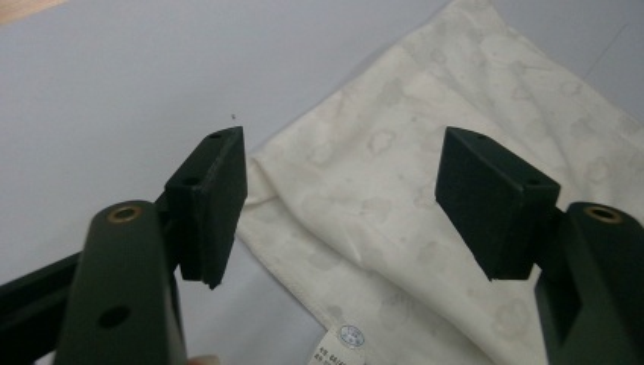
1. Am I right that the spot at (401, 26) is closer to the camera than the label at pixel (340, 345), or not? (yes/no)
No
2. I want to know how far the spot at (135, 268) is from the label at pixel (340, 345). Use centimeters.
Just about 12.3 cm.
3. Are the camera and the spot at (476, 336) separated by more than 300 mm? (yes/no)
No
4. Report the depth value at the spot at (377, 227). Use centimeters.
Estimated at 18.4 cm.
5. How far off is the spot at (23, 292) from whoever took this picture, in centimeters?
About 6.4 cm.
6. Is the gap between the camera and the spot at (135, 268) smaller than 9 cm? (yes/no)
Yes
